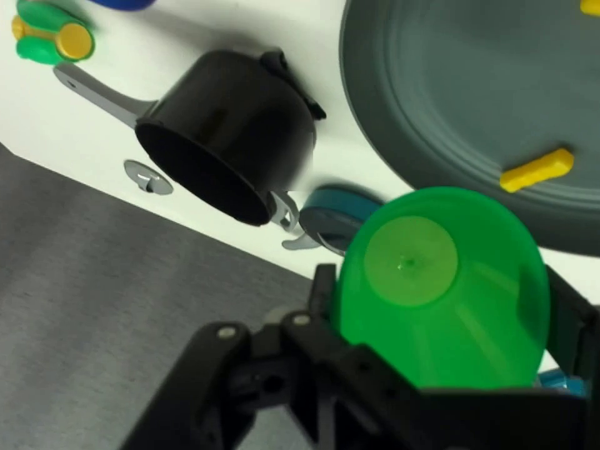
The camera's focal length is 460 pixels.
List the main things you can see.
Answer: Gripper, green cup-like object, black pot, large grey pan, yellow pieces, green and yellow toy, small teal and grey item, white table
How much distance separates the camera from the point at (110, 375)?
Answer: Depth: 1230 millimetres.
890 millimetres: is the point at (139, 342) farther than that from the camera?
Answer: Yes
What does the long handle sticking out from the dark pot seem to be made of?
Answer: It looks like smooth grey plastic.
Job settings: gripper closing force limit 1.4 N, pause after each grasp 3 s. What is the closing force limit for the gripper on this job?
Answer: The closing force limit is 1.4 N.
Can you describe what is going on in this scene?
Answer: A black gripper is holding a round green object over a white tabletop. Various kitchen-style items and small colourful pieces are spread around on the table, and a grey floor shows past its edge.
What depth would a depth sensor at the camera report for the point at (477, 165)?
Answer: 299 millimetres.
